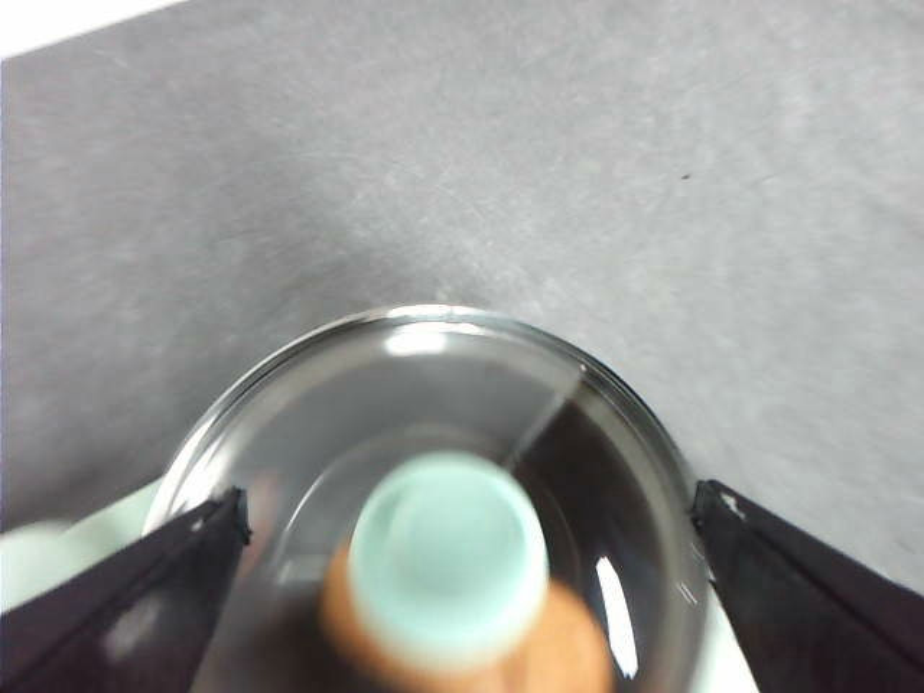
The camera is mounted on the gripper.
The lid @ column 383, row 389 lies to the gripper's left.
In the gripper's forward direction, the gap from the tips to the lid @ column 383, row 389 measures 8.8 cm.
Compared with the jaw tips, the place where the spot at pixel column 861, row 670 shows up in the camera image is lower.
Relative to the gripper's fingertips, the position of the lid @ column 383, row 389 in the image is higher.
